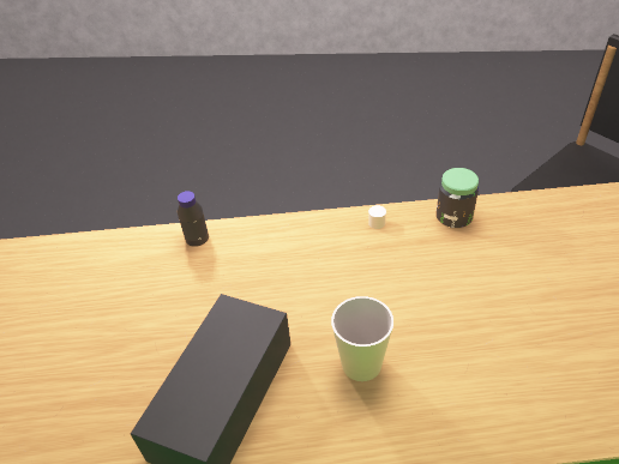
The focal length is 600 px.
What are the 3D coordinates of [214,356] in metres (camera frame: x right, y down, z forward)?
(-0.135, 0.177, 0.842)

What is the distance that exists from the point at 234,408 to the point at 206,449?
0.207 ft

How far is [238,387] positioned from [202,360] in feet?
0.235

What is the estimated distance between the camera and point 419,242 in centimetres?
109.6

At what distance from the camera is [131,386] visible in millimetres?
912

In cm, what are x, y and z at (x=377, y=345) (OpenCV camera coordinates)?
(9.4, 15.7, 81.4)

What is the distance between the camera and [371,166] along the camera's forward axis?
276.5 centimetres

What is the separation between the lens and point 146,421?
77.6 centimetres

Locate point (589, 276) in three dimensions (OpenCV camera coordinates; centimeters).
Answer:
(48.7, 7.7, 101.6)

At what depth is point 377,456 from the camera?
0.810m

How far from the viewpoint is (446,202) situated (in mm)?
1078

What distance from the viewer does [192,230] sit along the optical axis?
1.092 metres

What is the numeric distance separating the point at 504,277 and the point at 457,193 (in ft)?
0.554

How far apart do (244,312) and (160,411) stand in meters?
0.189

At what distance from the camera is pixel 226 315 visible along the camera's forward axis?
2.930 feet

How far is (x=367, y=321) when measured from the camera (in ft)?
2.937

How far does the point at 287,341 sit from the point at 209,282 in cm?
20.8
